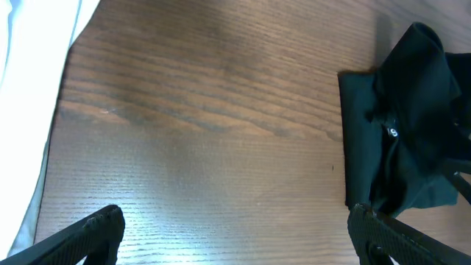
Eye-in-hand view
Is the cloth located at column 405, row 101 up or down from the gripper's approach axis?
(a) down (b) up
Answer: a
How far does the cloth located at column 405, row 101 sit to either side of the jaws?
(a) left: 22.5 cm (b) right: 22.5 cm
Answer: b
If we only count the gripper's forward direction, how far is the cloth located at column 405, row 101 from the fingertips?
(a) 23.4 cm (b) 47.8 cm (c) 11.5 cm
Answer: a
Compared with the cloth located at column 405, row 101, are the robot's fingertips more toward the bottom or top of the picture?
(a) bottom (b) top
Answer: a
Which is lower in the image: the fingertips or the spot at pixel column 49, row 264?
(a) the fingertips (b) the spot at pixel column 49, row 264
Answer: b
